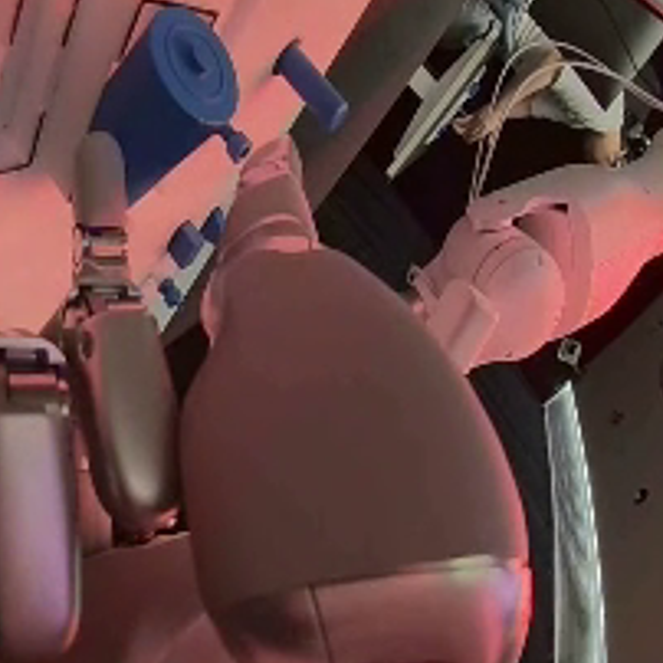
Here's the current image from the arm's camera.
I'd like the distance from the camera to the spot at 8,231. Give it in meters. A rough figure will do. 0.13 m
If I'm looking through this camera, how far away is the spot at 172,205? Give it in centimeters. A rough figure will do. 24 cm
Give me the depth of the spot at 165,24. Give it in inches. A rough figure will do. 4 in
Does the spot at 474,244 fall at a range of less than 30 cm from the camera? no
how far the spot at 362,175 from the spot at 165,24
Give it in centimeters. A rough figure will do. 243 cm
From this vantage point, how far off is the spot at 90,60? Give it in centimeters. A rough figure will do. 10 cm
